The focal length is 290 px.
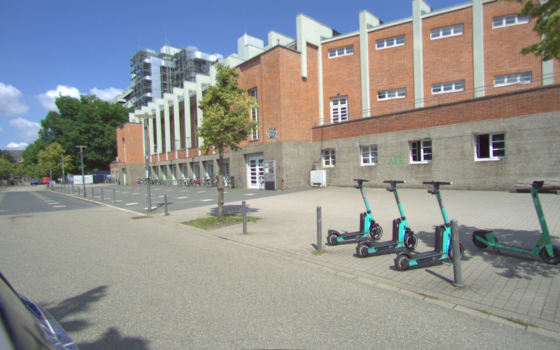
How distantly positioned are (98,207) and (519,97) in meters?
19.2

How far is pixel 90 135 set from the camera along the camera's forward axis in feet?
211

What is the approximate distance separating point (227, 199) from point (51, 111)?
7350cm

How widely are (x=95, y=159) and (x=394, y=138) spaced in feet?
221

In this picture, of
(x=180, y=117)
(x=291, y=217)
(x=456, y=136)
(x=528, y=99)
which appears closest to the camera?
(x=291, y=217)

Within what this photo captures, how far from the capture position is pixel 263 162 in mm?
18918

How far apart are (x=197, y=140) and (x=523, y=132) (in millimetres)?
26392

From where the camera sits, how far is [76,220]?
993 centimetres

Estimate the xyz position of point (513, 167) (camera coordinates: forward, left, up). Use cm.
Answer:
(1221, -999, 26)

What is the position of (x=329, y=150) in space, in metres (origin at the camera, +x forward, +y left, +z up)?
(19.43, -3.60, 1.49)

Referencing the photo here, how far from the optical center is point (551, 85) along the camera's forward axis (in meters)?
11.3

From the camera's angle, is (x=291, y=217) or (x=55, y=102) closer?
(x=291, y=217)

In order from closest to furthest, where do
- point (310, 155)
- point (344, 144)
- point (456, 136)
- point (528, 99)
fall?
point (528, 99) < point (456, 136) < point (344, 144) < point (310, 155)

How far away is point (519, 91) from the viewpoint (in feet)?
39.3

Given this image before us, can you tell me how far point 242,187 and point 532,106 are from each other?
650 inches

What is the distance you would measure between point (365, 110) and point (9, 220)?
19.0 m

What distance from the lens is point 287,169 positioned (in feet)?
61.3

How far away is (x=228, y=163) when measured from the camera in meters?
28.2

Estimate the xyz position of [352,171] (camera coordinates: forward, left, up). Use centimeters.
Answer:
(1797, -476, 14)

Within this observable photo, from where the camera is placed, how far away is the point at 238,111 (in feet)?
28.6

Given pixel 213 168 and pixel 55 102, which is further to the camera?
pixel 55 102

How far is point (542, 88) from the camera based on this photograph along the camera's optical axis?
452 inches

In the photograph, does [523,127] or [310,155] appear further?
[310,155]
